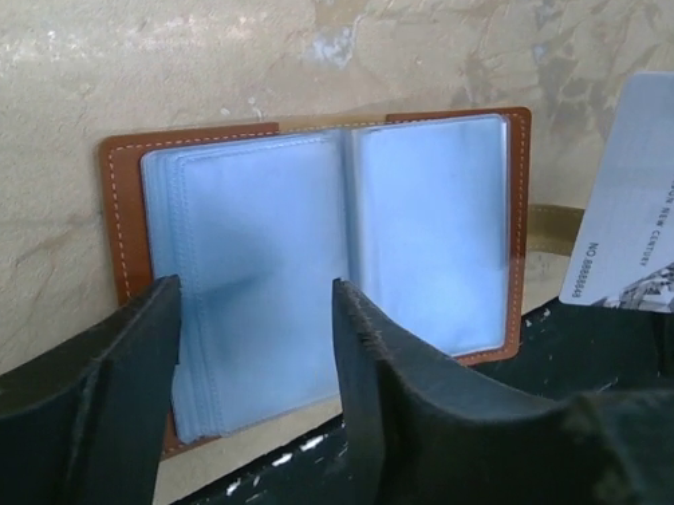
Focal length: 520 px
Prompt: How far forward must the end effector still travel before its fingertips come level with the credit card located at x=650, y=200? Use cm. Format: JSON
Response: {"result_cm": 2.3}

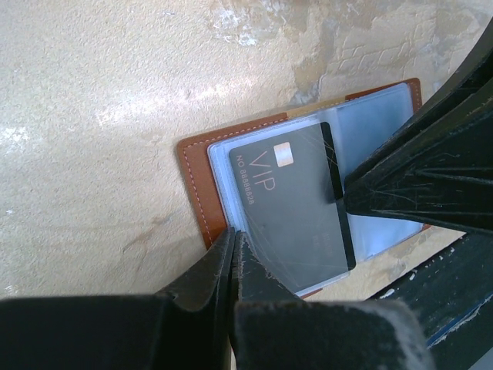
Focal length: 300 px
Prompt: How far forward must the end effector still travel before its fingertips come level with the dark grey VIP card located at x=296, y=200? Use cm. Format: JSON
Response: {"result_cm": 1.9}

